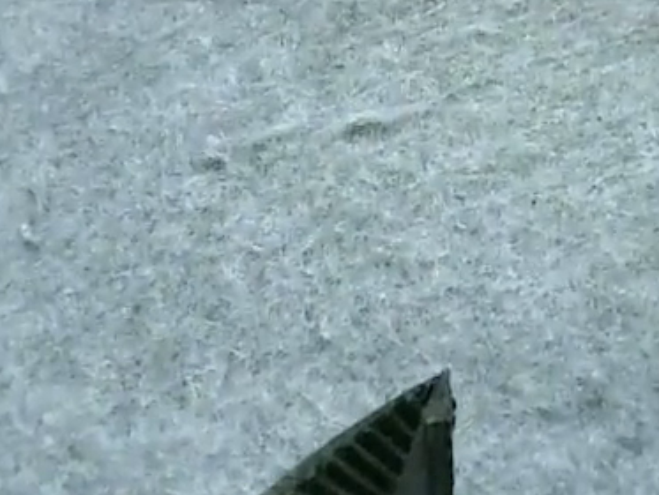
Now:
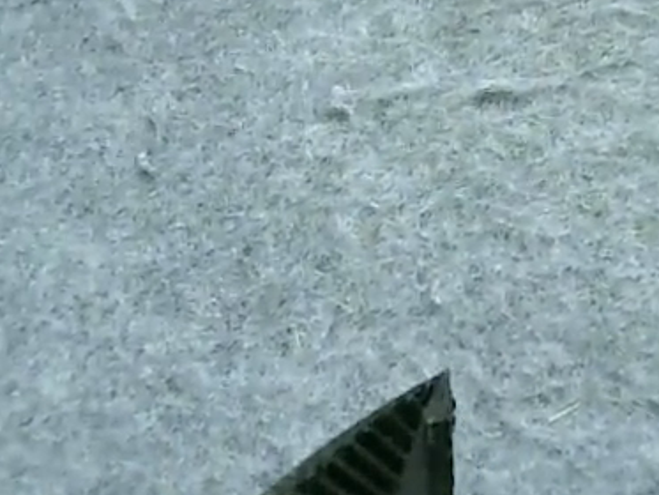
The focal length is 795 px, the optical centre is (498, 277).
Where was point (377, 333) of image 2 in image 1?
[270, 375]
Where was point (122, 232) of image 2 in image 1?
[12, 305]
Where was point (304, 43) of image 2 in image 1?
[175, 97]
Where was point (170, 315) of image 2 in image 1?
[66, 382]
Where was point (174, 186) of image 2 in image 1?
[58, 253]
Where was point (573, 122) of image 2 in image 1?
[441, 145]
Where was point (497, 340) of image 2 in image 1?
[387, 367]
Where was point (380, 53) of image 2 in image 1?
[250, 99]
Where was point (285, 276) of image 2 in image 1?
[176, 330]
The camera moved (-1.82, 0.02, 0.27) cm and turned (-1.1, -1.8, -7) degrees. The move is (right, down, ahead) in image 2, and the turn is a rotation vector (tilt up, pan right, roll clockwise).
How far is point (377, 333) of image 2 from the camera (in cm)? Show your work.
Same point in image 1: (270, 375)
Lens distortion: small
Corrected for the turn = (270, 375) rotated by (1.1, 1.8, 7) degrees = (288, 332)
Disparity in x = 288 - 377 = -89 px
Pixels from centre = 288 - 498 = -210 px
Depth = (focal length * move right - pixels from centre * move ahead) / disparity = (795 * (-1.82) - (-210) * 0.27) / (-89) = (-1446.9 - (-56.7)) / (-89) = -1390.2 / (-89) = 15.6 cm
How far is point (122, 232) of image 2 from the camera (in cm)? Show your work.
Same point in image 1: (12, 305)
Lens distortion: small
Corrected for the turn = (12, 305) rotated by (1.1, 1.8, 7) degrees = (47, 233)
Disparity in x = 47 - 122 = -75 px
Pixels from centre = 47 - 498 = -451 px
Depth = (focal length * move right - pixels from centre * move ahead) / disparity = (795 * (-1.82) - (-451) * 0.27) / (-75) = (-1446.9 - (-121.77)) / (-75) = -1325.13 / (-75) = 17.7 cm
